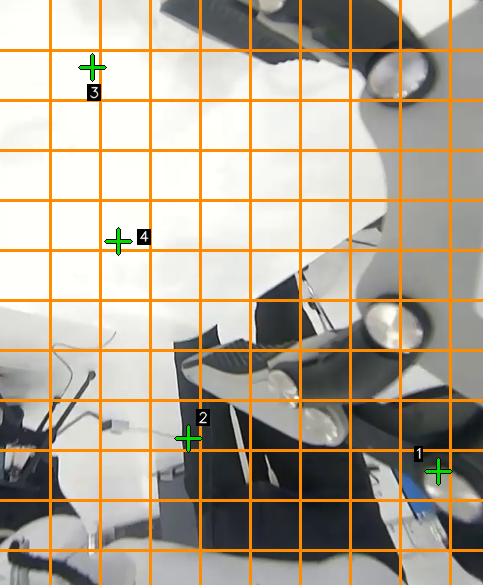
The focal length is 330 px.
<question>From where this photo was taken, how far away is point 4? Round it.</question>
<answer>The camera is 31 centimeters from point 4.</answer>
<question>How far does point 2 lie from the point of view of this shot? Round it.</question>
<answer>I'd say 89 centimeters.</answer>
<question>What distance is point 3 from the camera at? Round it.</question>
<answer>Approximately 17 centimeters.</answer>
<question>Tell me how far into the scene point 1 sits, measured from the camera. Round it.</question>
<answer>Looks like 8 centimeters.</answer>
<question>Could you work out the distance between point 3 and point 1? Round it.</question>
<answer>Approximately 23 centimeters.</answer>
